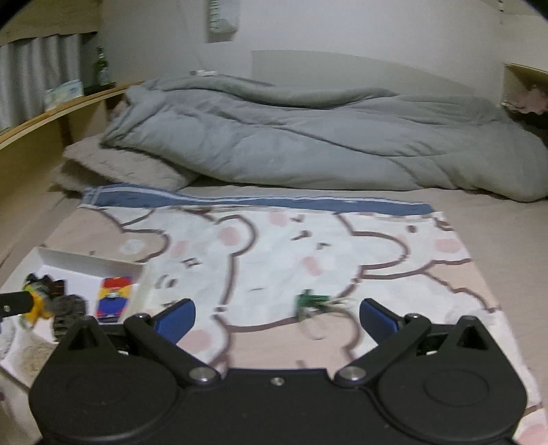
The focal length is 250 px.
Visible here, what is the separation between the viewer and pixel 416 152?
0.674 meters

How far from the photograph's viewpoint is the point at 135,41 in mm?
852

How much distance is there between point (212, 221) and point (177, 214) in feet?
0.313

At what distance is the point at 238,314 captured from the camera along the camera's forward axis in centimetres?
36.8

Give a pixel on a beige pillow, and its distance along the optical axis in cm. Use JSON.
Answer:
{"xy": [123, 168], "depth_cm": 59.8}

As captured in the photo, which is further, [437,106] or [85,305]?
[437,106]

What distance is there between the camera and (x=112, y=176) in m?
0.589

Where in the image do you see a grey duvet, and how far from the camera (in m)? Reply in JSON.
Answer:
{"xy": [308, 137], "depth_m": 0.711}

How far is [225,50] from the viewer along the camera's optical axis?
0.936m

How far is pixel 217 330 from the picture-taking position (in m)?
0.344

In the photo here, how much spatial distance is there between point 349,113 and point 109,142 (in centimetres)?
78.4

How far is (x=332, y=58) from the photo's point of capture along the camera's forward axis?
3.049 feet

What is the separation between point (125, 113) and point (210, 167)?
305mm

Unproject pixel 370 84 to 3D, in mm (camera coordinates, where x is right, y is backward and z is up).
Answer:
(418, -972, 713)

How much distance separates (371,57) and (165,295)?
1245 millimetres

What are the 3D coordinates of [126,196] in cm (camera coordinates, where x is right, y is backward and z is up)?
(-40.8, -58.7, 11.1)

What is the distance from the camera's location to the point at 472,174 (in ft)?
2.177

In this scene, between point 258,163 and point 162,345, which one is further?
point 258,163
